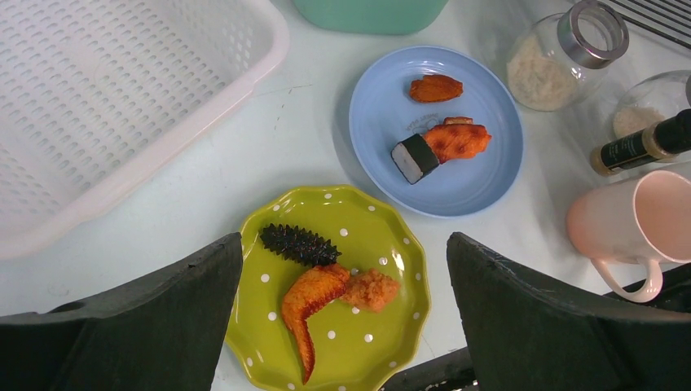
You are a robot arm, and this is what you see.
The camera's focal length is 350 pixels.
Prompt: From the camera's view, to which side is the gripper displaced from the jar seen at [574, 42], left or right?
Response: left

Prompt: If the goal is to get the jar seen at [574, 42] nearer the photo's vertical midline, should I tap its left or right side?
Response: right

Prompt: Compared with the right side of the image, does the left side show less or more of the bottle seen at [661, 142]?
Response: less

